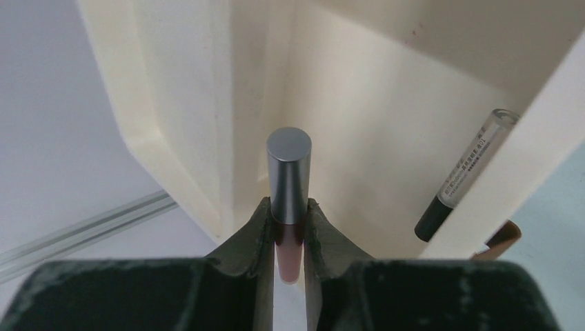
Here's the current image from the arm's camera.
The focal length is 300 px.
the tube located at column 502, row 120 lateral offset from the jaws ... right 3.8 inches
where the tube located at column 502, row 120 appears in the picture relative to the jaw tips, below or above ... above
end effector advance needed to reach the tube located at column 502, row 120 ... 0.7 inches
